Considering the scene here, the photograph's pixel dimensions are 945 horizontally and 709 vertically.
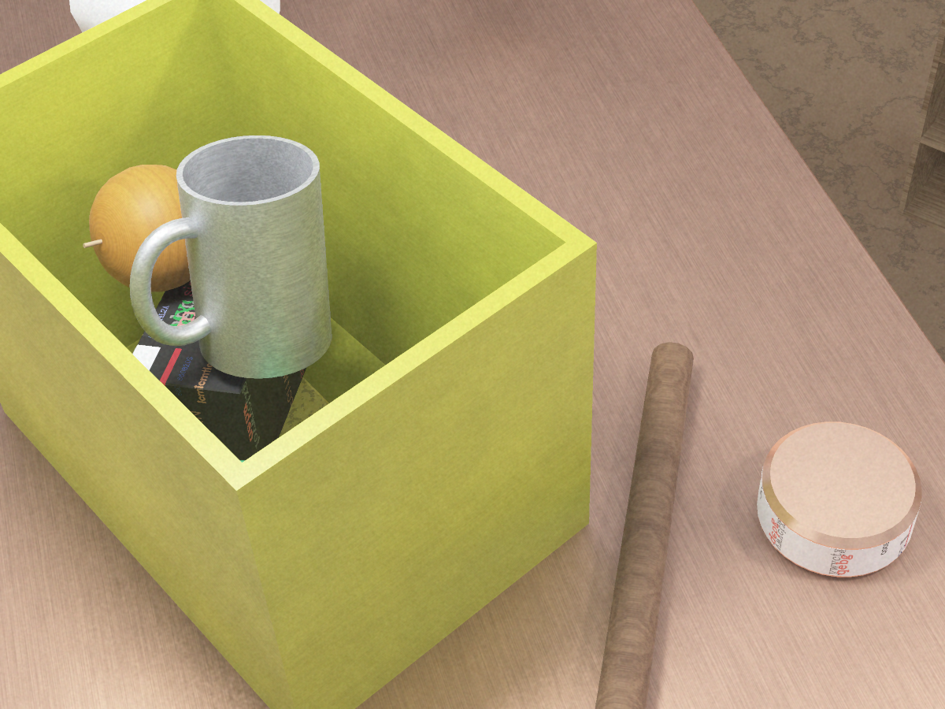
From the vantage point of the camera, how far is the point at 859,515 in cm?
80.6

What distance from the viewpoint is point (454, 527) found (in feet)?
2.447

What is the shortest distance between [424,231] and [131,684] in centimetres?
28.2

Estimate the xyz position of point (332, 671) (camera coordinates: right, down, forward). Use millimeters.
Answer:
(-68, 155, 743)

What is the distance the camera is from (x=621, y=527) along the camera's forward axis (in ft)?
2.786

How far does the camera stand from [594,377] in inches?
36.27

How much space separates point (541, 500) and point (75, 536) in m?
0.270

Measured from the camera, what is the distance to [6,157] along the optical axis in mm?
804

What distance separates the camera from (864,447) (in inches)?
32.87

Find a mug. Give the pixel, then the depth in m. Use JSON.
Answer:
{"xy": [246, 257], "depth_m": 0.728}

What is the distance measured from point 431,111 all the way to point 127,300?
28.2 centimetres

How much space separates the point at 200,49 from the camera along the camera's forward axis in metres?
0.854

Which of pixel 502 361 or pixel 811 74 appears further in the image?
pixel 811 74

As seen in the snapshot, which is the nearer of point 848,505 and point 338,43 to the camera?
point 848,505

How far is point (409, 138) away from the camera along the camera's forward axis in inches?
29.48

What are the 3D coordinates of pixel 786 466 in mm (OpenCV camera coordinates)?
(171, 61, 828)

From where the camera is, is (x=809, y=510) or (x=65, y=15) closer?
(x=809, y=510)

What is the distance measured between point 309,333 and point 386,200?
89mm
